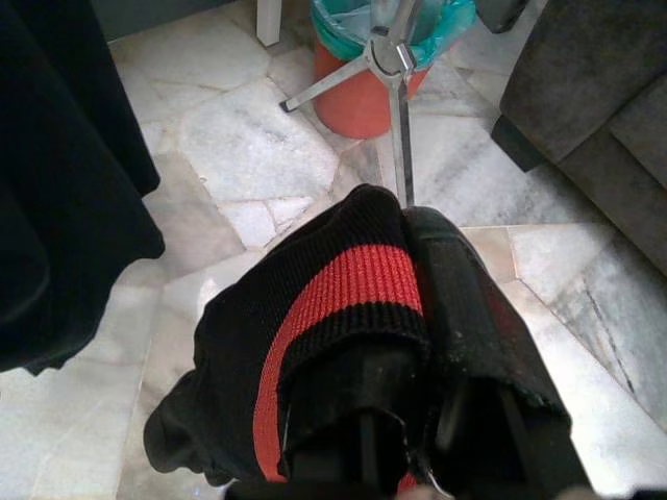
**Question:** Tell me how far into the scene the marble floor at [240, 155] sits, measured from the camera. (Unit: cm)
**Answer:** 81.5

**Question:** Camera distance of the spot at pixel [440, 139]? (Unit: cm)
**Answer:** 92.6

**Question:** How far away does the spot at pixel [39, 431] sit from the point where this was shot? (Unit: cm)
**Answer:** 58.2

